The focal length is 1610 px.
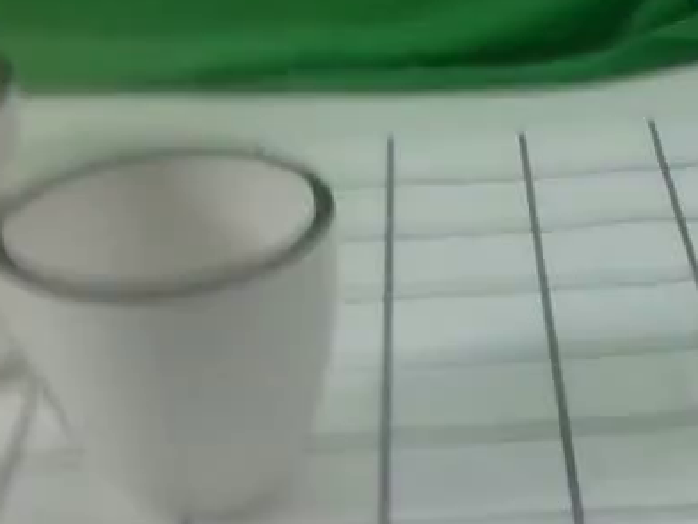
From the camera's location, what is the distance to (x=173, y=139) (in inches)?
24.87

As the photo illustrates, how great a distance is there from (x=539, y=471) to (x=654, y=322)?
0.083 metres

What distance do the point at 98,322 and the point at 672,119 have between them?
1.013 ft

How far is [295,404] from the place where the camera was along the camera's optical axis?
1.274ft

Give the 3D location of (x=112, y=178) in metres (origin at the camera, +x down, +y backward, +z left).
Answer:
(-0.020, -0.416, 0.057)

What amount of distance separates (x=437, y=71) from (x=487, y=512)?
0.956 feet

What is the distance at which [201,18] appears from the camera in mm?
653

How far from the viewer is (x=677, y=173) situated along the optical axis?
566 mm

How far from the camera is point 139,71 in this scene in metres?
0.663

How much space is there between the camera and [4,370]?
479 millimetres

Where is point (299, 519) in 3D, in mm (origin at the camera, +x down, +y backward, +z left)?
(65, -408, 13)

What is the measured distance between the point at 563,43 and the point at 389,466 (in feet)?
0.946

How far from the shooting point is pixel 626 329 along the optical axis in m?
0.473

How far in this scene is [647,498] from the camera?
1.311 ft

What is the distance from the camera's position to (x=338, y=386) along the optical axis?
1.520ft

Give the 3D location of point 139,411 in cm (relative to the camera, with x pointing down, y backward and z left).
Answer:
(3.4, -37.8, 4.7)
